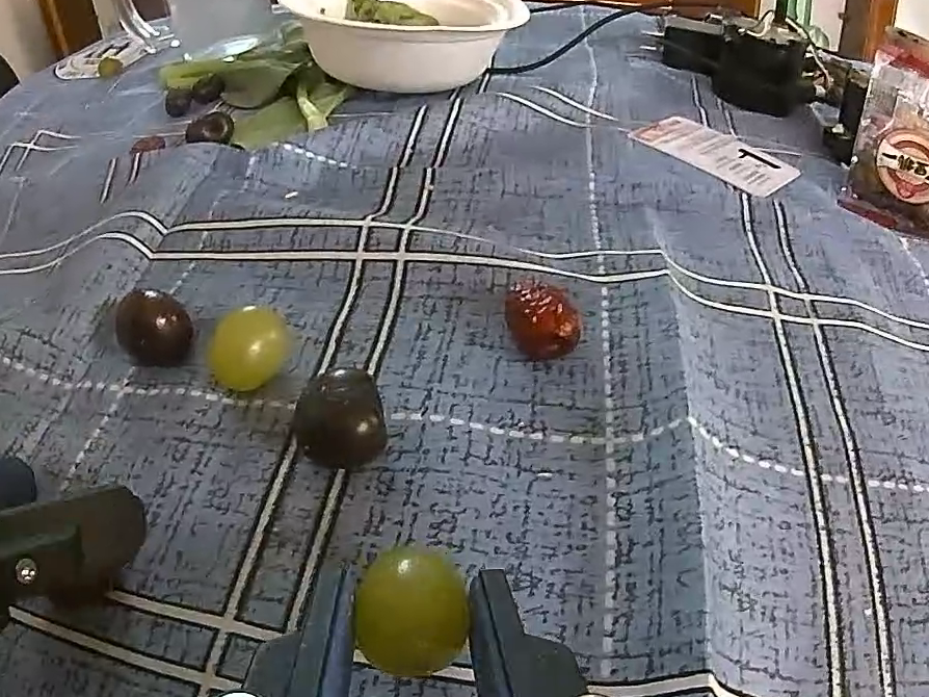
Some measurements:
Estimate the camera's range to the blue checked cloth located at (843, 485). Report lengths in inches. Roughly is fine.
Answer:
Roughly 6 inches from the viewpoint.
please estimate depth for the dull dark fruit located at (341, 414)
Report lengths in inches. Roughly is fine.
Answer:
That's 6 inches.
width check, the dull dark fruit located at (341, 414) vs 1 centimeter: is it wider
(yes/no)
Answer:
Yes.
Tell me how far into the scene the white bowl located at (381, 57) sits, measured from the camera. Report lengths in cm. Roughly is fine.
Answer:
It's about 31 centimeters away.
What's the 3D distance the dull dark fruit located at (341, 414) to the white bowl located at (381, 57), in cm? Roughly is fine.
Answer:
roughly 24 centimeters
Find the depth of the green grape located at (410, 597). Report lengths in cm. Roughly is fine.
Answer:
It's 11 centimeters away.
